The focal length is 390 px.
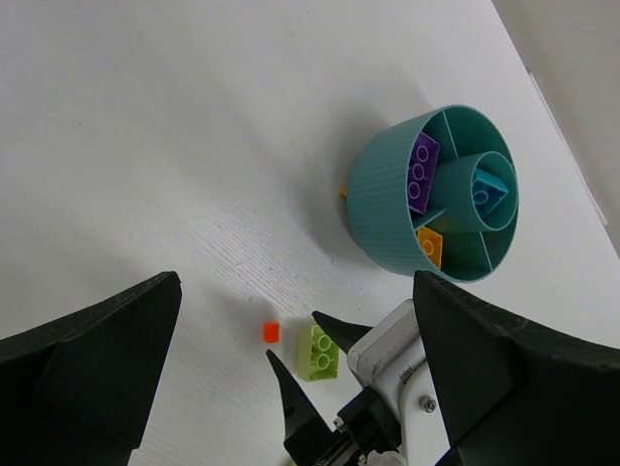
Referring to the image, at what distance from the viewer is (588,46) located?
519 millimetres

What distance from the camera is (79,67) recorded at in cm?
26.4

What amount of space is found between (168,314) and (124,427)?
0.041 metres

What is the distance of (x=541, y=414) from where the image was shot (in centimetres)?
6.8

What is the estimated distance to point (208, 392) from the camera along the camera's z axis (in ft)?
1.002

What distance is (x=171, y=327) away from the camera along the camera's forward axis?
0.143 metres

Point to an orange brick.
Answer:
(429,247)

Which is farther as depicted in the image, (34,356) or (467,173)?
(467,173)

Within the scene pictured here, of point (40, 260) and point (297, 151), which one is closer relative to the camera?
point (40, 260)

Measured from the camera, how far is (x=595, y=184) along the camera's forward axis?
65.7 cm

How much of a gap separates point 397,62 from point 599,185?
47.2 cm

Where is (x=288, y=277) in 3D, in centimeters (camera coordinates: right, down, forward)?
(-1.8, 3.9, 34.5)

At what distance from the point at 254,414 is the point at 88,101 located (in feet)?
0.884

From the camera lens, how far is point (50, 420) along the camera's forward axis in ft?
0.253

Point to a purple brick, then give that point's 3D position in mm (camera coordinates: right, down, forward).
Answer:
[422, 171], at (91, -50, 319)

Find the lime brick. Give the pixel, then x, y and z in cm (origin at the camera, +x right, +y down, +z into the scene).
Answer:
(322, 353), at (1.0, 10.3, 33.6)

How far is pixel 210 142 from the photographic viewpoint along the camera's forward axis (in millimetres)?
311

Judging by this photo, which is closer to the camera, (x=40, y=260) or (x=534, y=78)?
(x=40, y=260)

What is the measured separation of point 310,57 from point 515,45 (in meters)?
0.359

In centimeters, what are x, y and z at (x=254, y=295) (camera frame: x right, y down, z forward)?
(-4.6, 5.2, 32.8)
